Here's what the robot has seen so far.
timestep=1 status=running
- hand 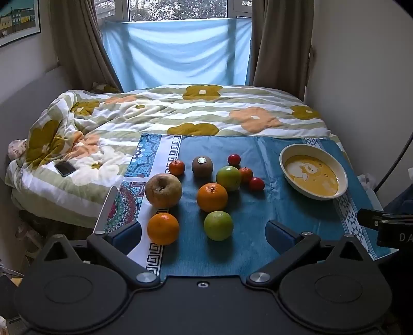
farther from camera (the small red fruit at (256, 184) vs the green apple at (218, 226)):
The small red fruit.
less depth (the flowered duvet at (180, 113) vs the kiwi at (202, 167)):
The kiwi.
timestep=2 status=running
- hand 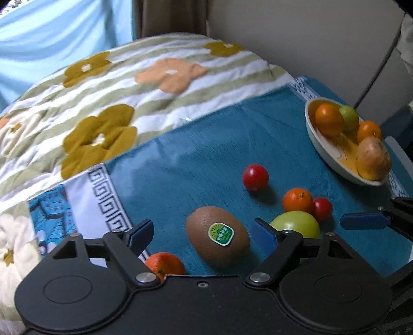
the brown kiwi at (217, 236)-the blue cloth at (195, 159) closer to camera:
The brown kiwi.
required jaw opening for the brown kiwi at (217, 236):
5 cm.
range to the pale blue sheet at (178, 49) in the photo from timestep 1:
140 cm.
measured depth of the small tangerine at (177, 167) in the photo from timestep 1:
45 cm.
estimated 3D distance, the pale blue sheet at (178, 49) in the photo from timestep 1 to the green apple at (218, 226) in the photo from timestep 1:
164 cm.
